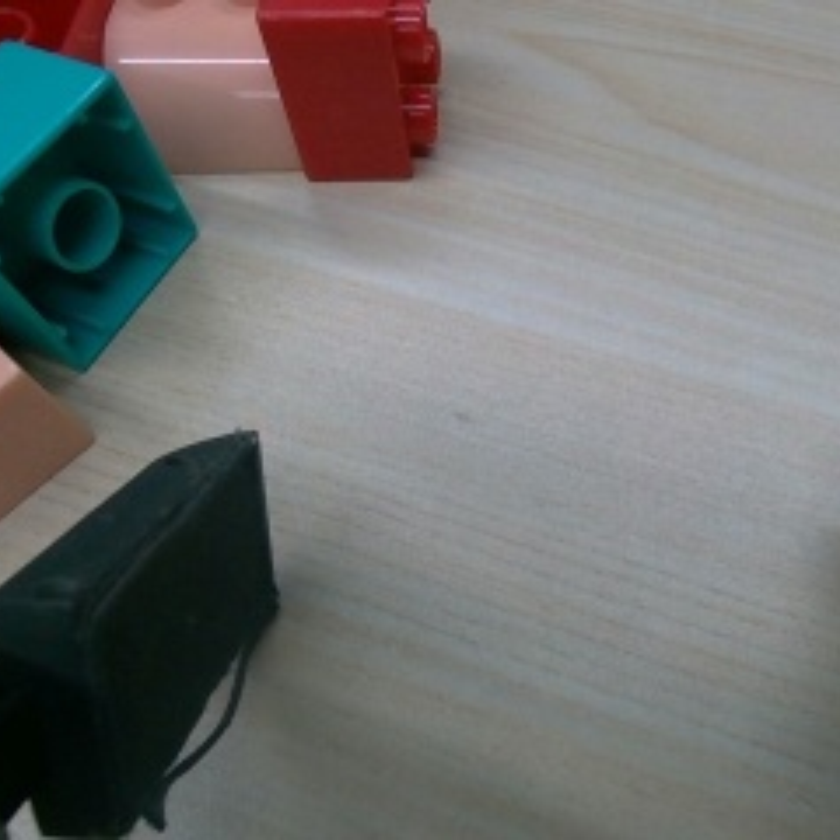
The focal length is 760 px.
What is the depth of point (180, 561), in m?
0.068
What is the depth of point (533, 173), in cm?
13.8
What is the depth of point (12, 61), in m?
0.104
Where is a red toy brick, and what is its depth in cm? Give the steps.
Position in the image: (355, 47)
Edges: (281, 91), (435, 91)
Apparent span = 435 - 281 = 154 px
Real span ≈ 2.5 cm
Depth = focal length × real span / apparent span = 760 × 2.5 / 154 = 12.3 cm
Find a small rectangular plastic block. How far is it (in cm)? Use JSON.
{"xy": [12, 187], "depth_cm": 9.9}
